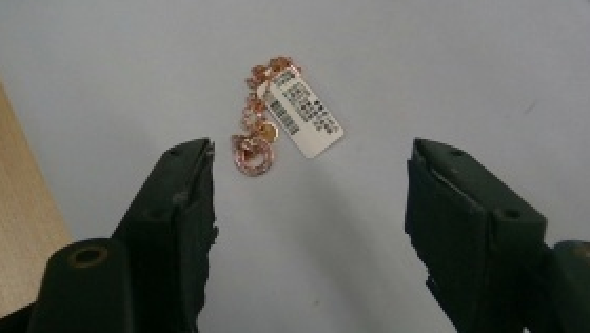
### Estimate the extra distance from the camera to the spot at pixel (331,321) compared with the spot at pixel (502,218).
Options: 0.037 metres | 0.020 metres | 0.011 metres | 0.071 metres
0.071 metres

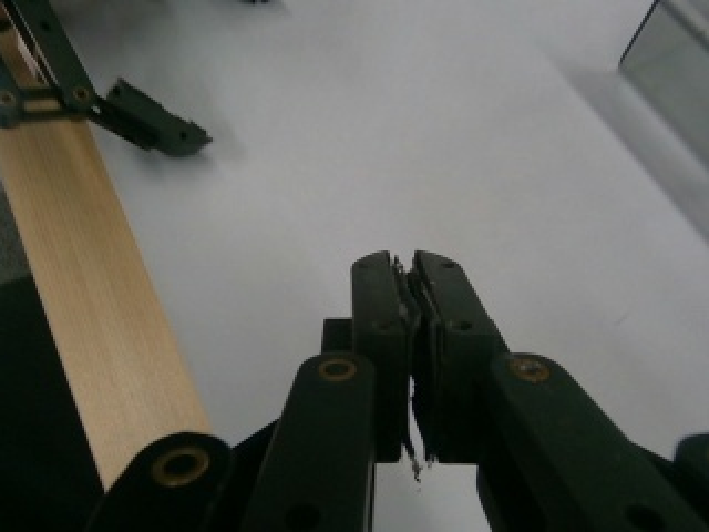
### Estimate the extra distance from the camera to the spot at pixel (590,240) compared with the spot at pixel (140,466).
Options: 0.564 metres | 0.269 metres | 0.129 metres | 0.061 metres
0.129 metres

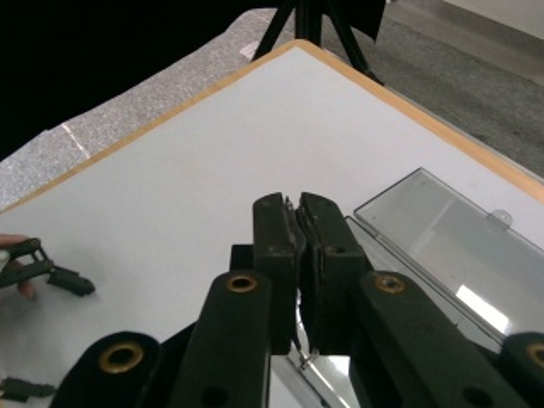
### Estimate the extra distance from the camera to the spot at pixel (16,82) compared with the spot at pixel (14,361).
Options: 0.362 metres | 0.605 metres
0.605 metres

